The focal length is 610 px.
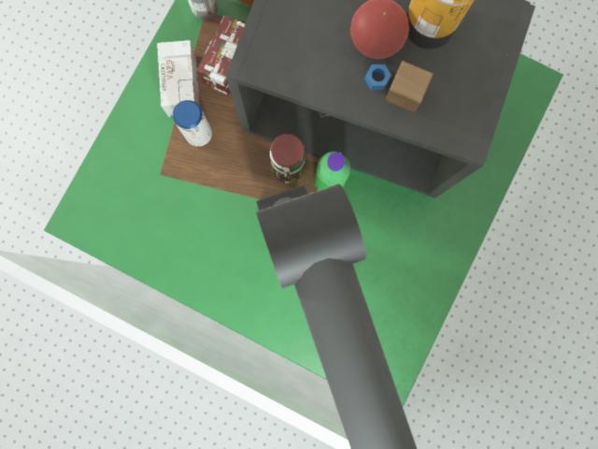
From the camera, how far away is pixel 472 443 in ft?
5.770

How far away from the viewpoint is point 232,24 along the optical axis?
3.767ft

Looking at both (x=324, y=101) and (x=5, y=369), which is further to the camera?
(x=5, y=369)

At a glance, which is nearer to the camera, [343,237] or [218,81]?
[343,237]

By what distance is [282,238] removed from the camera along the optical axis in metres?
0.551

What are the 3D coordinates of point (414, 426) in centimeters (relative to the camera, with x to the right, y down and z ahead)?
(33.6, 58.6, 176.3)

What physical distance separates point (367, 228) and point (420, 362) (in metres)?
0.273

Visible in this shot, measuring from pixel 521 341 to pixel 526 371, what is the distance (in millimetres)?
87

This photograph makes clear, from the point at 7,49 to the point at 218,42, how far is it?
3.519 ft

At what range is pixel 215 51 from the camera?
1142 mm

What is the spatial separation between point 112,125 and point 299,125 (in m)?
0.370

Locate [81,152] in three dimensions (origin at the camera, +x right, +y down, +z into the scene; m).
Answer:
(-0.662, -0.218, 1.845)

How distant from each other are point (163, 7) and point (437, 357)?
1.361 meters

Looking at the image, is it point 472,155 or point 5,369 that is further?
point 5,369

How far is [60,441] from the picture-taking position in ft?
5.737

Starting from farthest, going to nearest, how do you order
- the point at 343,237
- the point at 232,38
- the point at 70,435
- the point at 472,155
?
the point at 70,435 → the point at 232,38 → the point at 472,155 → the point at 343,237

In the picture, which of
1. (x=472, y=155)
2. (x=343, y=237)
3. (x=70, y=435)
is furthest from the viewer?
(x=70, y=435)

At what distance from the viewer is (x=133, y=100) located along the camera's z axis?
120.4cm

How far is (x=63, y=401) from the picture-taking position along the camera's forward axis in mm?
1761

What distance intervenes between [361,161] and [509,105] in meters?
0.324

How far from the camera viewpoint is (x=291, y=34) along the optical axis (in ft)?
2.966

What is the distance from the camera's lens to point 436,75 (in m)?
0.899

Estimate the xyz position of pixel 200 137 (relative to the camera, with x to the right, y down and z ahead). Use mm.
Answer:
(-185, -162, 1136)
